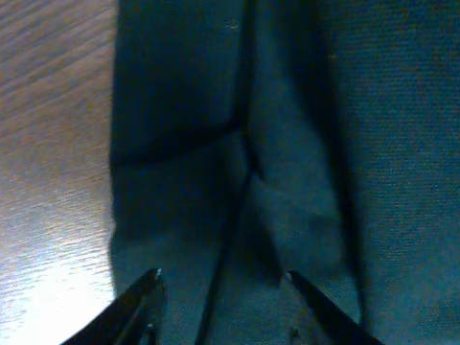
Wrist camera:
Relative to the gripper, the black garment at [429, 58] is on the right.
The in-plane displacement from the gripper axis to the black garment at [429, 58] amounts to 2.4 inches right and 2.5 inches up.
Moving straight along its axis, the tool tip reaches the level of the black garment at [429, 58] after 0.9 inches.
